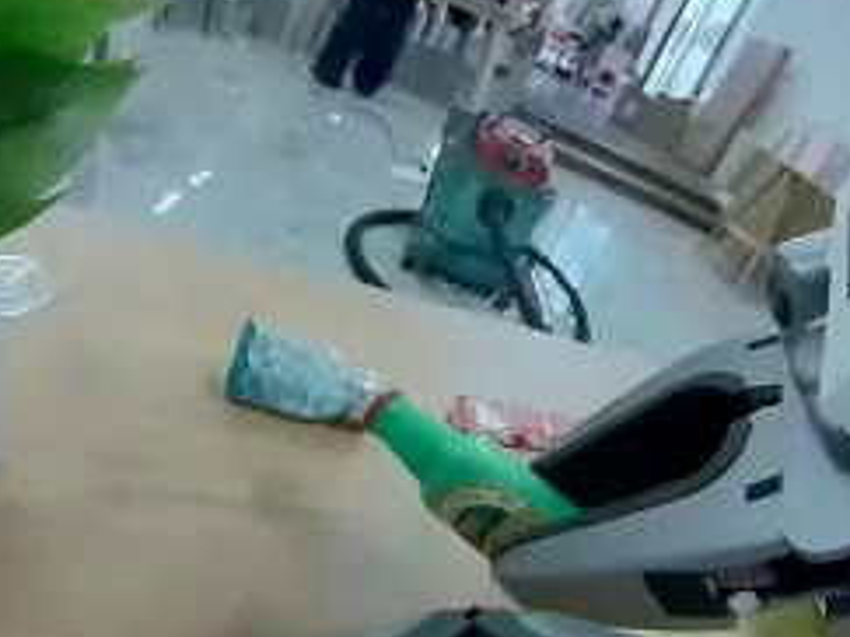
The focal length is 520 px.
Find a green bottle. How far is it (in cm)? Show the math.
Location: (470, 481)
Edges: (435, 509), (491, 442)
Size in the image = sqrt((491 - 435)**2 + (509 - 442)**2) = 87 px
Physical size ~ 3.2 cm
Depth = focal length * physical size / size in the image = 520 * 3.2 / 87 = 19.1 cm
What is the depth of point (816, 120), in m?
3.210
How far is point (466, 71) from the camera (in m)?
3.461
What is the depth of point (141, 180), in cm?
125.1
